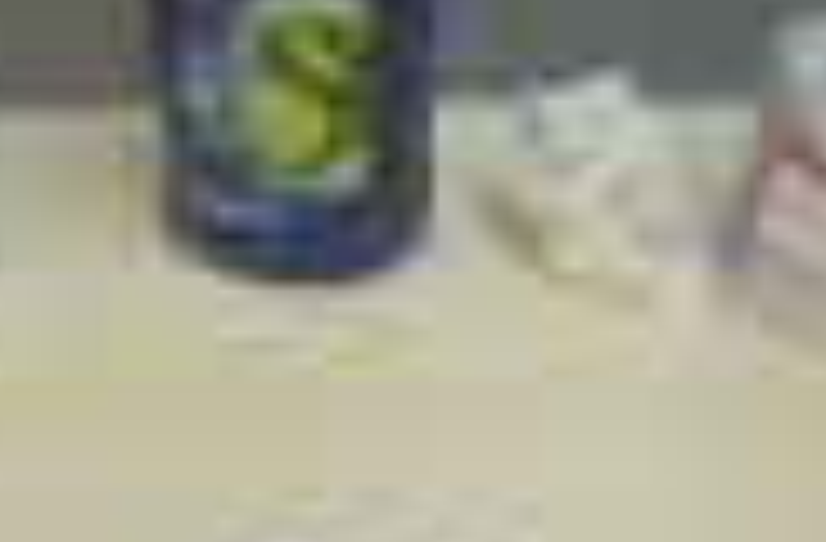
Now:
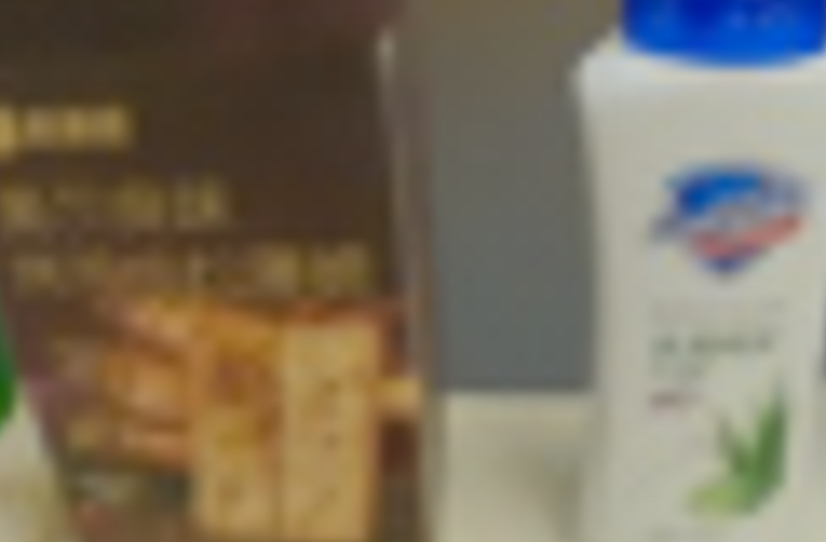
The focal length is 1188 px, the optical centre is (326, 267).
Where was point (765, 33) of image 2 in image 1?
out of view
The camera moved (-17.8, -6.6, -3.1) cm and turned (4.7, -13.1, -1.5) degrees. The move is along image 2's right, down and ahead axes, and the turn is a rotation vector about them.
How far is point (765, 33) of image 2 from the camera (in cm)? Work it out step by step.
In image 1: out of view, so can't triangulate
Estimated depth ≈ 27.2 cm
